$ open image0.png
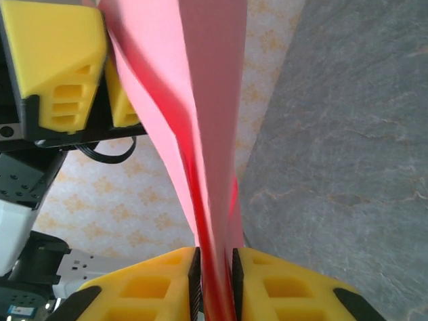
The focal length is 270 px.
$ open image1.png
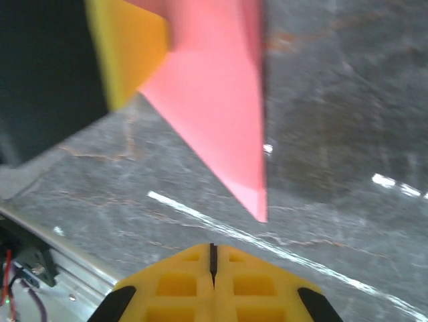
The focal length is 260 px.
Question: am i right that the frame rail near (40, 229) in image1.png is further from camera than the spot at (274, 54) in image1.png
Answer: Yep

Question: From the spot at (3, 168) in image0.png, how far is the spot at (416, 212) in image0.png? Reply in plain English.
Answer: About 38.4cm, straight-line.

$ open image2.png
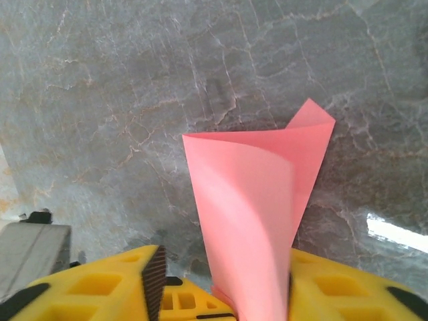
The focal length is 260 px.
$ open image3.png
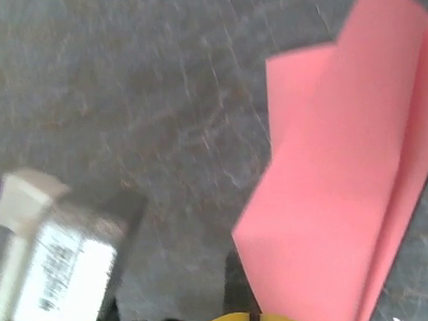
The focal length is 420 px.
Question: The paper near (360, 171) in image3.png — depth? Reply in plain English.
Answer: I'd say 13.4cm.

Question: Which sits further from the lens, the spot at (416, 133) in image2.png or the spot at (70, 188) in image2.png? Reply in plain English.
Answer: The spot at (70, 188) in image2.png.

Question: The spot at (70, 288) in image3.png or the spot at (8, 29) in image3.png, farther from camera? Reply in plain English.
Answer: The spot at (8, 29) in image3.png lies farther out.

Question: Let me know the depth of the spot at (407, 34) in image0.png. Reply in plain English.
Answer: Its depth is about 31.7cm.

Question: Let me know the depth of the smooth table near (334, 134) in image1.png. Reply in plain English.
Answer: Around 9.2cm.

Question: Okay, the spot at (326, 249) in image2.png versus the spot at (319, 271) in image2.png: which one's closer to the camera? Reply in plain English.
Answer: I'd say the spot at (319, 271) in image2.png.

